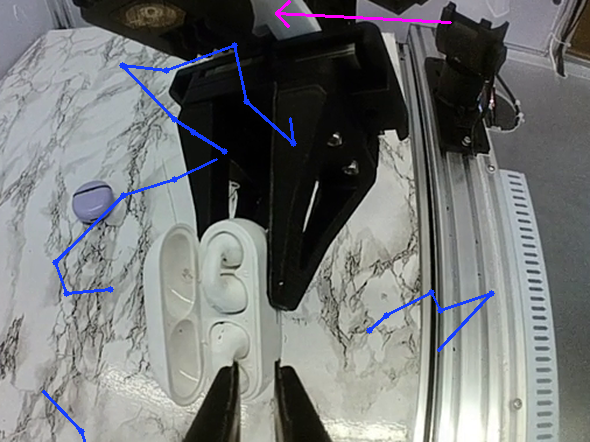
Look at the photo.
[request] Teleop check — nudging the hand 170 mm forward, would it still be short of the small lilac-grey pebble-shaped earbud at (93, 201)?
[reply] yes
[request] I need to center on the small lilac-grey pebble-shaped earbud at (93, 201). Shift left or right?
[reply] Should be left.
